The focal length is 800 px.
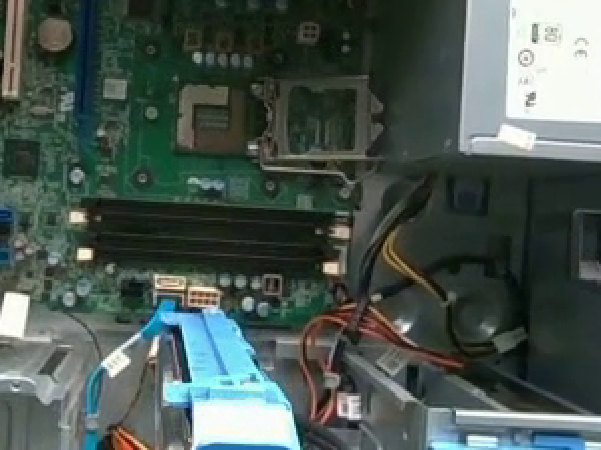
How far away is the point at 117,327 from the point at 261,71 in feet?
0.571

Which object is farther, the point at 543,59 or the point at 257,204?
the point at 257,204

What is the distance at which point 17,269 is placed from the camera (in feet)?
1.475

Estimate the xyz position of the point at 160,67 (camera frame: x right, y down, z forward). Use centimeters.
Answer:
(-8.2, -9.3, 46.2)

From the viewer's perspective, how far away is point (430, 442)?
342 mm

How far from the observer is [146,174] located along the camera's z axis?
461mm

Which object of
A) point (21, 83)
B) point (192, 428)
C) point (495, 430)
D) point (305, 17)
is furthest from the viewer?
point (305, 17)

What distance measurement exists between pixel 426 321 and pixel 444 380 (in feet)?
0.195

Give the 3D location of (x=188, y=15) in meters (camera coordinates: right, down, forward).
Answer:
(-0.066, -0.123, 0.464)

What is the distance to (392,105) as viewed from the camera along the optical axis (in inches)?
17.63

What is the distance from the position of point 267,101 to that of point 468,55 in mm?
152

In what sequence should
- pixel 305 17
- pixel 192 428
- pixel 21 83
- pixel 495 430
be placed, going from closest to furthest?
pixel 192 428
pixel 495 430
pixel 21 83
pixel 305 17

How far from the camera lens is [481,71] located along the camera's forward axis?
346 millimetres

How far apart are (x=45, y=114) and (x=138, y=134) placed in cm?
5.5

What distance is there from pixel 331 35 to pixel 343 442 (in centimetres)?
23.1

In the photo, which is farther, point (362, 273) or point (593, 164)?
point (362, 273)

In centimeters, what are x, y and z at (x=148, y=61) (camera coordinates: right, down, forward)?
(-8.9, -9.6, 46.1)

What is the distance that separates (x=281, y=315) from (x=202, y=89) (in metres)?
0.141

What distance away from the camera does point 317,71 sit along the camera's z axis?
474mm

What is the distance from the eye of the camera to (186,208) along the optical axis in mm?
462

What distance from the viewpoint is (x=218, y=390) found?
0.166m

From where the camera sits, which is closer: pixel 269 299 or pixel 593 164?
pixel 593 164

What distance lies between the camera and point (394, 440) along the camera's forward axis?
0.383 m
